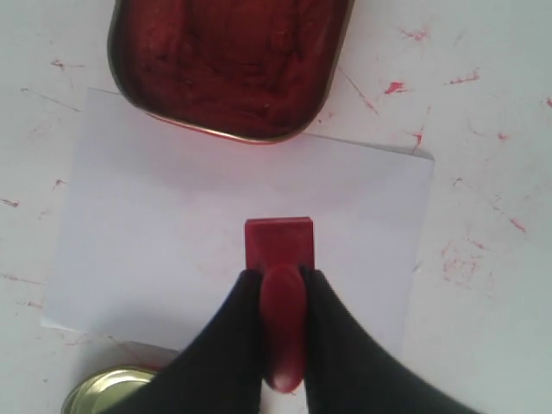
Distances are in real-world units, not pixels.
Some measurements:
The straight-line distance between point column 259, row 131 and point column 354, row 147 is 4 cm.
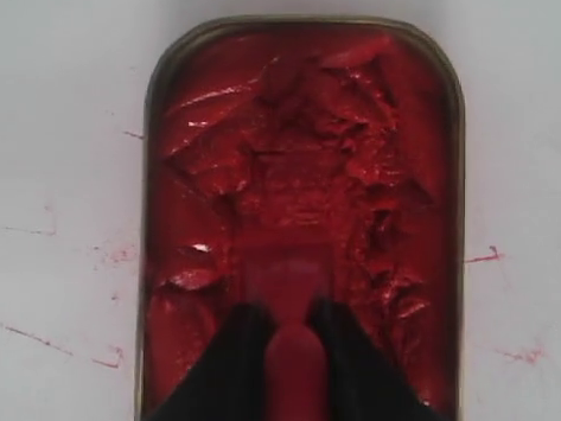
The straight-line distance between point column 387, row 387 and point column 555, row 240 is 11 cm.
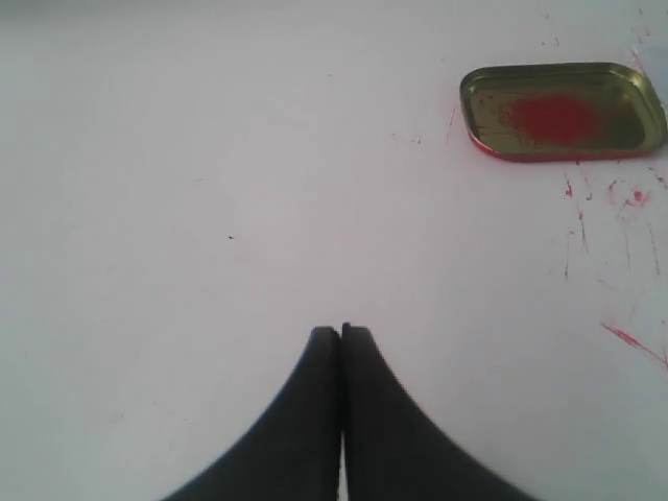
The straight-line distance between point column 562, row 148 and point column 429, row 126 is 9 cm.
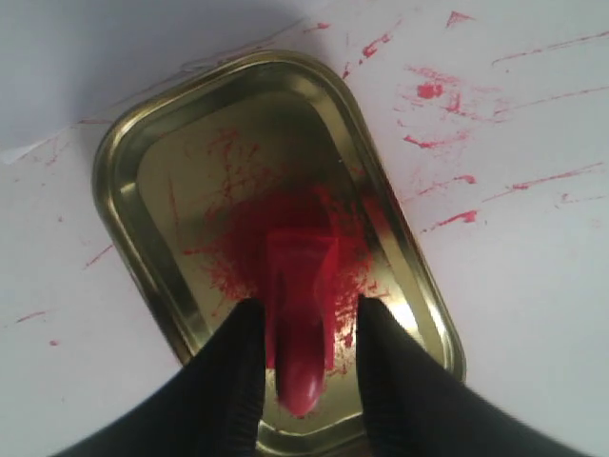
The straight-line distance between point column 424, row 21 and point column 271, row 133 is 6 cm.
